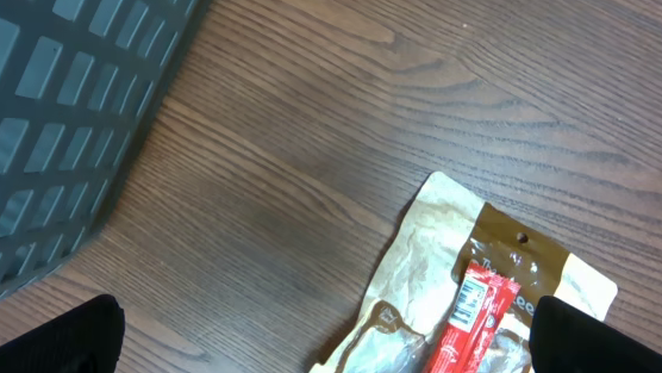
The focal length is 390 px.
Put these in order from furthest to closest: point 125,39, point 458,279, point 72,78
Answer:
point 458,279, point 125,39, point 72,78

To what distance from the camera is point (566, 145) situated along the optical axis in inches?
11.02

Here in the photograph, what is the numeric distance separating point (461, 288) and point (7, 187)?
252 mm

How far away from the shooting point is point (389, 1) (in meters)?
0.284

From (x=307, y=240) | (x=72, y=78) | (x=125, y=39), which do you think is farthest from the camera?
(x=307, y=240)

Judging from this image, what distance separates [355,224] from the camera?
0.955 feet

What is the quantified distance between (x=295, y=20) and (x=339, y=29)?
0.034 metres

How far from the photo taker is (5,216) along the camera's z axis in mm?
173

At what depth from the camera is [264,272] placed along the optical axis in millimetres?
297

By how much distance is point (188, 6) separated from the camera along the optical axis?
0.250 meters

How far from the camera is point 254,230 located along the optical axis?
0.296m

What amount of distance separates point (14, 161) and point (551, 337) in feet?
0.671

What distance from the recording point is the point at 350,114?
28.9cm

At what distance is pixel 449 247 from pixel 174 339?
22.4 cm

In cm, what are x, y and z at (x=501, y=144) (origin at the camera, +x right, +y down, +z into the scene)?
(12.4, -3.0, 28.3)

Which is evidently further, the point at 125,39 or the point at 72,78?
the point at 125,39

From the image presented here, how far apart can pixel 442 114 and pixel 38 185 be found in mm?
252

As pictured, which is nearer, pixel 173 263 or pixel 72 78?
pixel 72 78

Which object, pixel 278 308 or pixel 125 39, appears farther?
pixel 278 308

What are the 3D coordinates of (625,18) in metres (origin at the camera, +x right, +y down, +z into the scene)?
(0.209, -0.119, 0.275)

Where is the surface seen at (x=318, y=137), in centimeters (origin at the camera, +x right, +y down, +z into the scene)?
(-1.0, -3.7, 29.1)

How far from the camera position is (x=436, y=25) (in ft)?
0.927

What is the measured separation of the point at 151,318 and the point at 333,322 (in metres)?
0.145
